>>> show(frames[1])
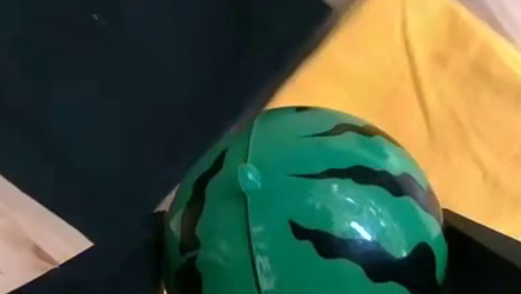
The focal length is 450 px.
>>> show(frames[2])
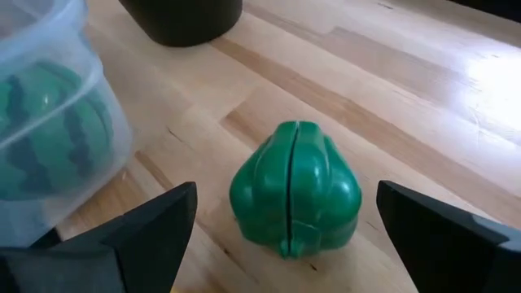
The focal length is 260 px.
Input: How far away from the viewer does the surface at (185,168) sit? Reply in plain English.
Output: Roughly 0.143 m.
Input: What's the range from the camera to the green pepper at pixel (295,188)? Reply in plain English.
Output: It's roughly 0.084 m from the lens.
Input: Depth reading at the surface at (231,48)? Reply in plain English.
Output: Approximately 0.191 m.
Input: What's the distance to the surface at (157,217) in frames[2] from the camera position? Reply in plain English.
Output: It's 0.074 m away.
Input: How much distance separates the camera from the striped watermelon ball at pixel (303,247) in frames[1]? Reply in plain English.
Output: It's roughly 0.075 m from the lens.
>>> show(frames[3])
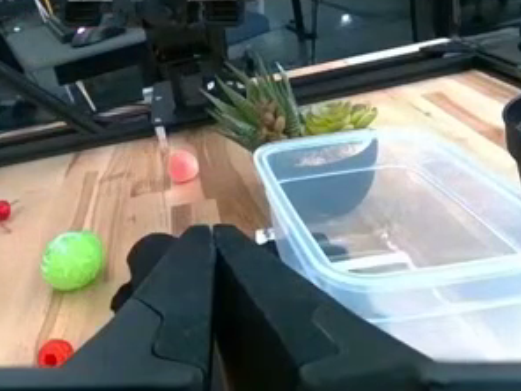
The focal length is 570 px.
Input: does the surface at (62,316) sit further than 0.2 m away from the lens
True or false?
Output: true
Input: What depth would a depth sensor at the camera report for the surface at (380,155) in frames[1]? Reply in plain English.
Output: Maybe 0.084 m.
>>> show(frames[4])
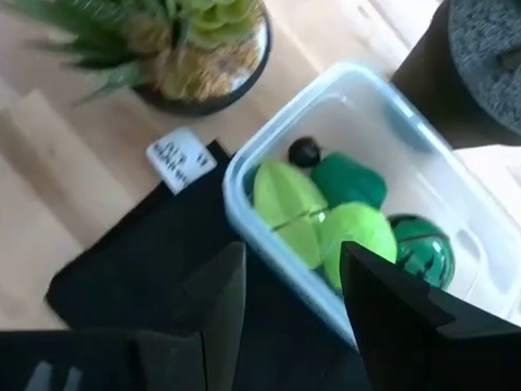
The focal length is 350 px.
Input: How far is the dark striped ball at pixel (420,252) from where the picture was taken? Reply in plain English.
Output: I'd say 0.218 m.
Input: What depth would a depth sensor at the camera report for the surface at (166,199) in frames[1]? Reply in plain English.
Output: Around 0.187 m.
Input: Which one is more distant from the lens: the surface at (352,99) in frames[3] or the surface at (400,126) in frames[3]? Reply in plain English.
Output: The surface at (352,99) in frames[3] is the more distant one.
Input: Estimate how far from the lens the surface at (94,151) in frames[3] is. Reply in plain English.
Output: That's 0.734 m.
